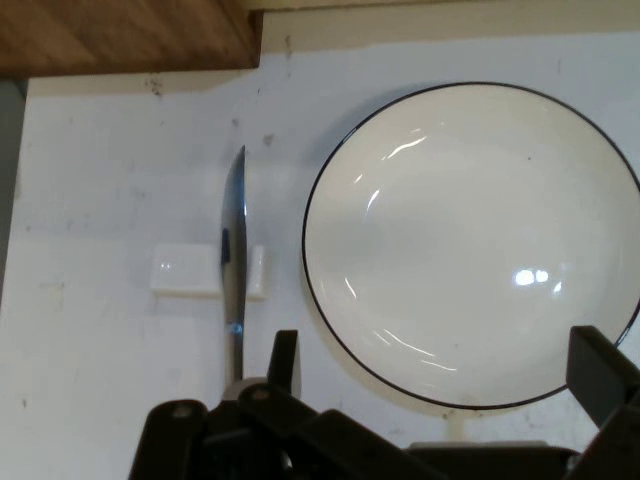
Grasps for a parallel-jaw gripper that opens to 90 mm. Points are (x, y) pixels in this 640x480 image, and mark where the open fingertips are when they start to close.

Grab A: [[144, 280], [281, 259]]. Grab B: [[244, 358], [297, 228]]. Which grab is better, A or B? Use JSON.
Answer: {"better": "A", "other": "slips"}

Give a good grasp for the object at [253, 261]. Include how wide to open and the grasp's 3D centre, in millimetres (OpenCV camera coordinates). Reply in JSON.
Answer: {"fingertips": [[149, 269], [281, 275]], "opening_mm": 88, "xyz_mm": [-66, 21, 378]}

